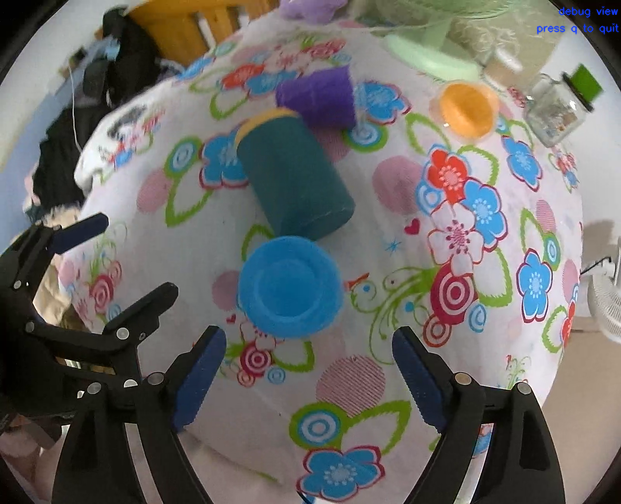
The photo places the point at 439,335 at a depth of 18.6 centimetres.
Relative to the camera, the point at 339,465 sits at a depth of 17.1 centimetres.
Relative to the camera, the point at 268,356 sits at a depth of 19.3 centimetres.
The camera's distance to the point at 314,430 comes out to 18.0 centimetres.
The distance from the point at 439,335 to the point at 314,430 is 14.2 centimetres.
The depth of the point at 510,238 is 19.3 centimetres.
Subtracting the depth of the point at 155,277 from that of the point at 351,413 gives -3.0 centimetres.
